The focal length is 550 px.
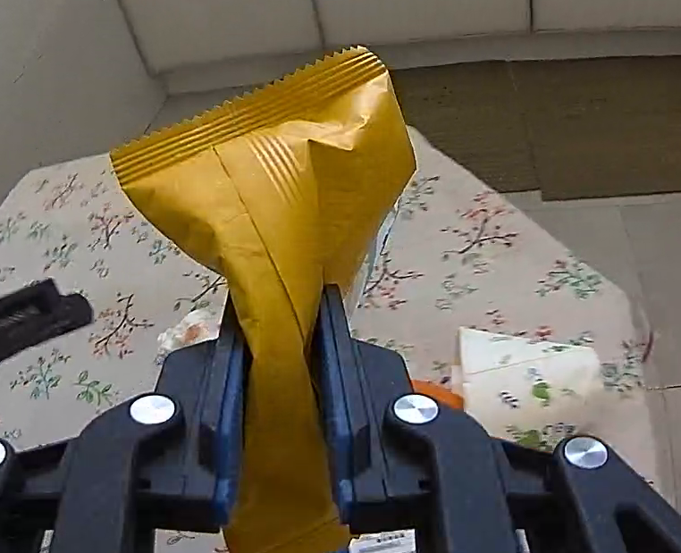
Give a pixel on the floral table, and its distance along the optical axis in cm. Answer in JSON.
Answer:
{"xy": [81, 241], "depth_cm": 46.8}

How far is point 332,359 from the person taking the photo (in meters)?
0.096

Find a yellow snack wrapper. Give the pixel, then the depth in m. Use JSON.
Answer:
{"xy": [278, 188], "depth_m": 0.115}

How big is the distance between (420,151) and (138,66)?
0.818 m

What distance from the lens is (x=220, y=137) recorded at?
4.89 inches

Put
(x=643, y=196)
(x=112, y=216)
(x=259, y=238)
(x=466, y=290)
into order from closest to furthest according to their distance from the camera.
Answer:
(x=259, y=238), (x=466, y=290), (x=112, y=216), (x=643, y=196)

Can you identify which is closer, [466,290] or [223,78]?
[466,290]

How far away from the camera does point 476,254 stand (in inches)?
15.78

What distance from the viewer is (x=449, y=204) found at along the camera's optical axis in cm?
43.4

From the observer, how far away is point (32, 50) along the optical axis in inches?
28.87

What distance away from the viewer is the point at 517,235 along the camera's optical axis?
40.5 centimetres

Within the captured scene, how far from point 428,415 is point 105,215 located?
0.470 meters

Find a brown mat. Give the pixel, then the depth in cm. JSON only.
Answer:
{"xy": [609, 125], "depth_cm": 83.0}

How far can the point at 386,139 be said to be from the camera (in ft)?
0.432

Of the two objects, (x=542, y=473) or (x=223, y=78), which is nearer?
(x=542, y=473)

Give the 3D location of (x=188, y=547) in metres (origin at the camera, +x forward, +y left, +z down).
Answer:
(0.289, 0.083, 0.163)

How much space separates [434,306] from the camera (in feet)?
1.218

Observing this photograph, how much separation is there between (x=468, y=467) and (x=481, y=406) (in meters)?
0.218

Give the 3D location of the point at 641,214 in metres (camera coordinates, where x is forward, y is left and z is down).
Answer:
(0.708, -0.435, -0.069)

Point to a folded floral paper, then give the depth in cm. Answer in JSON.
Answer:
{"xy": [537, 371], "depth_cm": 28.7}

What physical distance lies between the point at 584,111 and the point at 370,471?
37.26 inches
